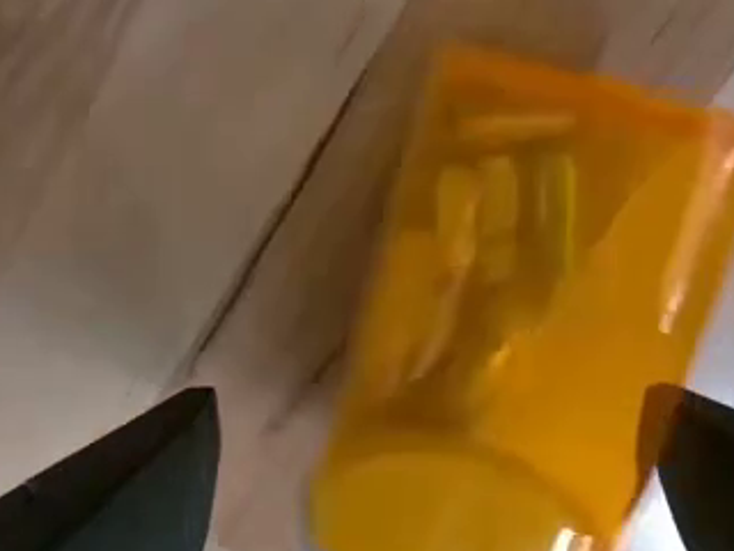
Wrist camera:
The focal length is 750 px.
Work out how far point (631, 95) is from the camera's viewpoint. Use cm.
The camera is separated from point (631, 95) by 8.9 centimetres.

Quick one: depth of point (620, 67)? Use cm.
From the lens, point (620, 67) is about 10.2 centimetres away.

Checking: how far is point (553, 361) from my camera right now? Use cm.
The camera sees point (553, 361) at a depth of 9.2 centimetres.

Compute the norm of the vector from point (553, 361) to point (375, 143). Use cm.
The distance from point (553, 361) to point (375, 143) is 3.8 centimetres.

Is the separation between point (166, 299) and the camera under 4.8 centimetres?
No.

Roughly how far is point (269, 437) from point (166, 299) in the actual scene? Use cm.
As the crow flies, point (269, 437) to point (166, 299) is 2.9 centimetres.

